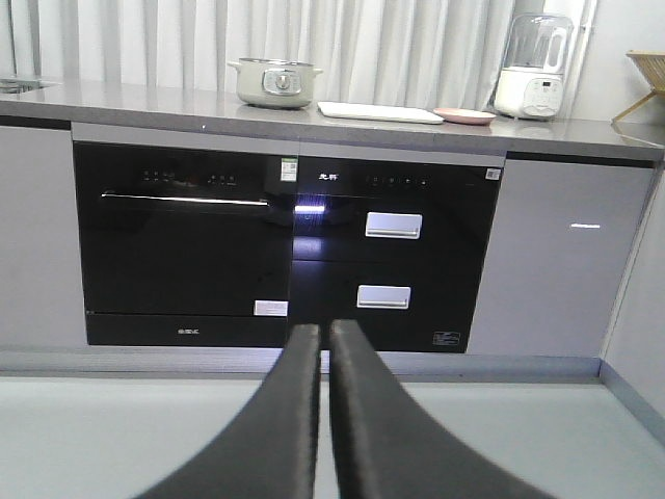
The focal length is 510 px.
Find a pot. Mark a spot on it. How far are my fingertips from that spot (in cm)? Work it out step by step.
Where the fingertips would meet: at (321, 355), depth ~ 12.0 cm
Pot: at (268, 82), depth ~ 154.5 cm
Forward = object depth - fingertip depth = 154.5 - 12.0 = 142.5 cm
Right of the fingertips ~ -15.5 cm
Down from the fingertips ~ -46.4 cm
Distance = sqrt(forward**2 + right**2 + down**2) = sqrt(142.5**2 + (-15.5)**2 + (-46.4)**2) = 150.7 cm
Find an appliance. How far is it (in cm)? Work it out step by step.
Pixel: (530, 87)
Edges: (503, 61), (563, 70)
Span in the image = sqrt((563 - 503)**2 + (70 - 61)**2) = 61 px
Actual span ~ 22.0 cm
Depth = focal length * actual span / span in the image = 510 * 22.0 / 61 = 183.9 cm
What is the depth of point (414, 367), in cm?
171.9
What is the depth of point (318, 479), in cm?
129.1
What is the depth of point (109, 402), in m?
1.499
